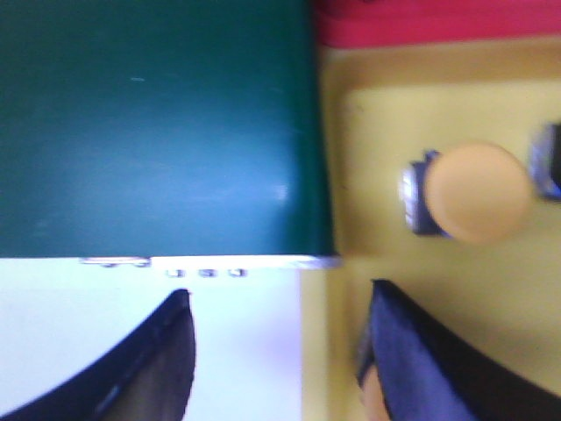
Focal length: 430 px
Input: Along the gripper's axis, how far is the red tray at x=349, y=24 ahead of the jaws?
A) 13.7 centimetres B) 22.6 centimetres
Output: A) 13.7 centimetres
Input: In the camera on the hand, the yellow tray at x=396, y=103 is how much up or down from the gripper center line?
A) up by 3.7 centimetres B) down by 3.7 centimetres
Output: A) up by 3.7 centimetres
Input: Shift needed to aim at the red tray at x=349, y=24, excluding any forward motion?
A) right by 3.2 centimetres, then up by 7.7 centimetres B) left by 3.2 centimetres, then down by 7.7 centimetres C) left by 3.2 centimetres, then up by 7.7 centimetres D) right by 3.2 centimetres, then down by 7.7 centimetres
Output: A) right by 3.2 centimetres, then up by 7.7 centimetres
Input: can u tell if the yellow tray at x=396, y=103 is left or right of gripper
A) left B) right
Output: B) right
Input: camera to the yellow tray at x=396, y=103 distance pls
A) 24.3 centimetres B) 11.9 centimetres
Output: A) 24.3 centimetres
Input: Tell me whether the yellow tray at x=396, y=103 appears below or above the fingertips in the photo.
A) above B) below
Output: A) above
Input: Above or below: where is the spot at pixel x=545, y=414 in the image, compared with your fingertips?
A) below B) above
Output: A) below
